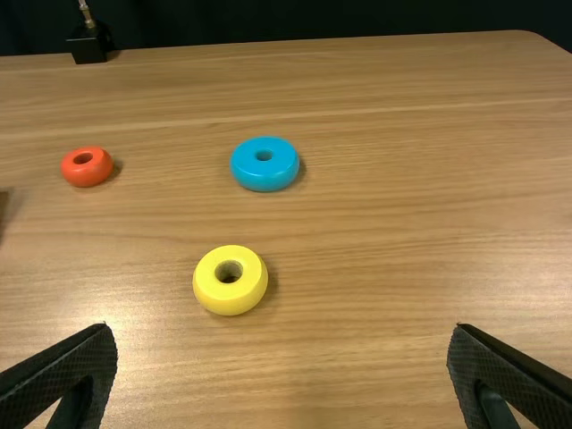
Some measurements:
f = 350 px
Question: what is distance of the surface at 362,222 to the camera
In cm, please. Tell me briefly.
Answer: Measured from the camera, the surface at 362,222 is 28.0 cm away.

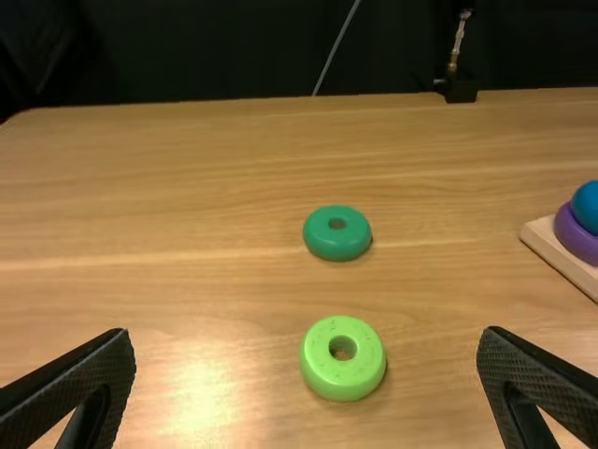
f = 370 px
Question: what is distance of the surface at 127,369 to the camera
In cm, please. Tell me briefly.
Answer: Measured from the camera, the surface at 127,369 is 7.9 cm away.

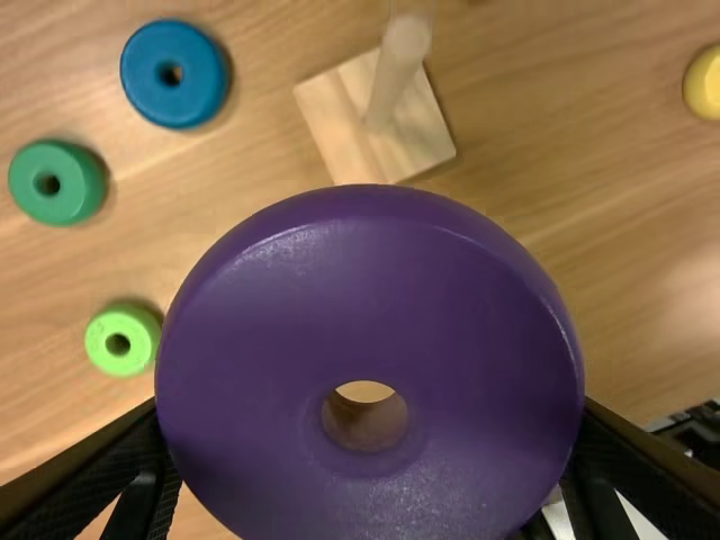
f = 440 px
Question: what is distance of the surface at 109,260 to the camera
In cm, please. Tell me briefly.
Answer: Measured from the camera, the surface at 109,260 is 32.0 cm away.

